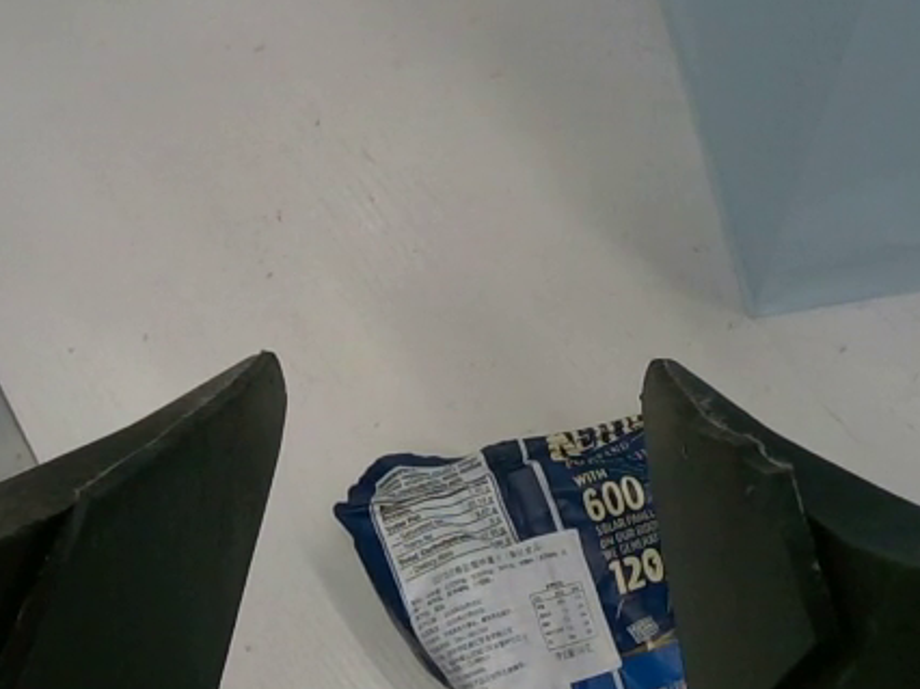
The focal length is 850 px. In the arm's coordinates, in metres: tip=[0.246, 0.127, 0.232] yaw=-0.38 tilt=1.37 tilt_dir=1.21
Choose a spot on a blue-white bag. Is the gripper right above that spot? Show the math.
Blue-white bag: pixel (540, 597)
Spot straight below the gripper: (525, 552)
Gap right in the picture ≈ 0.006 m
Gap up in the picture ≈ -0.015 m
Picture right, in the arm's axes = (cos(yaw), sin(yaw)) = (cos(-0.38), sin(-0.38)) = (0.929, -0.371)
Picture up, in the arm's axes = (-sin(yaw), cos(yaw)) = (0.371, 0.929)
Move = gap right × picture right + gap up × picture up = 0.006 × (0.929, -0.371) + (-0.015) × (0.371, 0.929) = (0.000, -0.016) m
New position = tip + move = (0.246, 0.127) + (0.000, -0.016) = (0.246, 0.111) m
Distance to move = √(0.000² + (-0.016)²) = 0.016 m
Lined up (within 0.02 m)? 0.016 < 0.02, so yes
